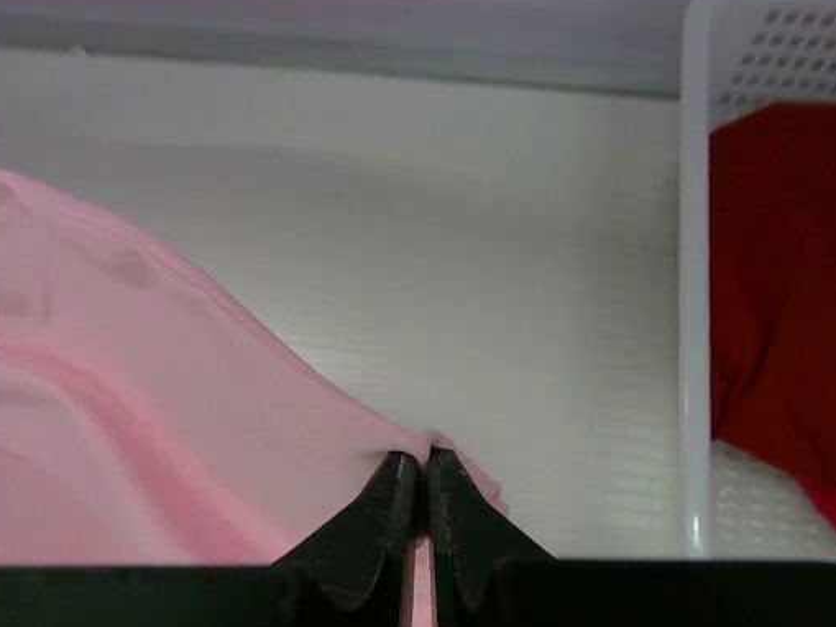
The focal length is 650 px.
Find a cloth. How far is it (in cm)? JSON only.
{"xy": [823, 297], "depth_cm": 32.5}
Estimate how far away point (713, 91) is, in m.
0.390
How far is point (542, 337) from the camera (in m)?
0.406
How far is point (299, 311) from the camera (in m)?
0.407
